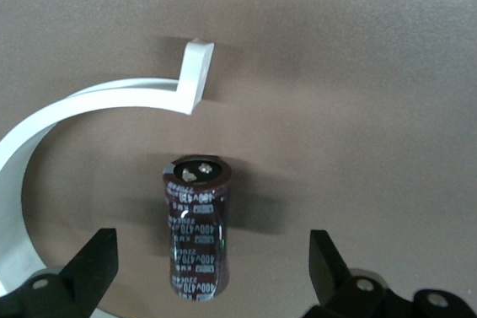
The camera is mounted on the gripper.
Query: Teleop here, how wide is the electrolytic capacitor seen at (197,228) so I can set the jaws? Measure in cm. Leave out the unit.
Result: 2.4
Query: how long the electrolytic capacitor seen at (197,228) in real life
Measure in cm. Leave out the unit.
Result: 6.7
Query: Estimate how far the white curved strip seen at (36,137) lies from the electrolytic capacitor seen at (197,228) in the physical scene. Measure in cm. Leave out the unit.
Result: 7.8
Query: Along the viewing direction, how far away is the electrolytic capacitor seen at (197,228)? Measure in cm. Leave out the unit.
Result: 13.6
